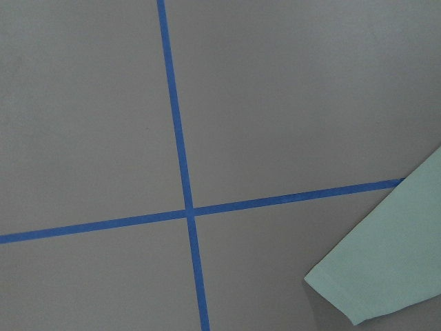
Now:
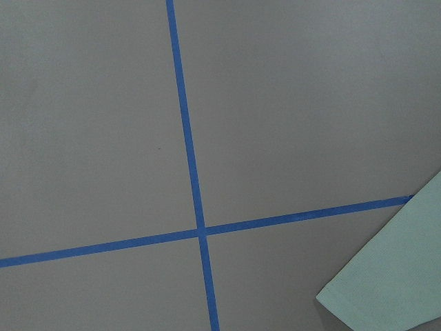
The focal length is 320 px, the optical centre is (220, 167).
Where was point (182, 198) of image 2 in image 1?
[171, 177]
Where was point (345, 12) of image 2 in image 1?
out of view
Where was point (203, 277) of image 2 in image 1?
[191, 258]
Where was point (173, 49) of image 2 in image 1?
out of view
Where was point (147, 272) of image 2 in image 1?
[134, 252]
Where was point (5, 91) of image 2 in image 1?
out of view
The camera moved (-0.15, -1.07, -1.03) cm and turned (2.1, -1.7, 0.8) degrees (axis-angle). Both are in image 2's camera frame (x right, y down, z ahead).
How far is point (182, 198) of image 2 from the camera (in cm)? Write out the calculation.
In image 1: (171, 177)
Lens distortion: small
Without the rotation = (171, 177) rotated by (-2.1, 1.7, -0.8) degrees = (181, 189)
Disparity in y = 189 - 198 = -9 px, too small to triangulate
Depth: about 40.2 cm
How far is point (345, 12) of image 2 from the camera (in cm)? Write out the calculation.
In image 1: out of view, so can't triangulate
Depth: about 44.8 cm
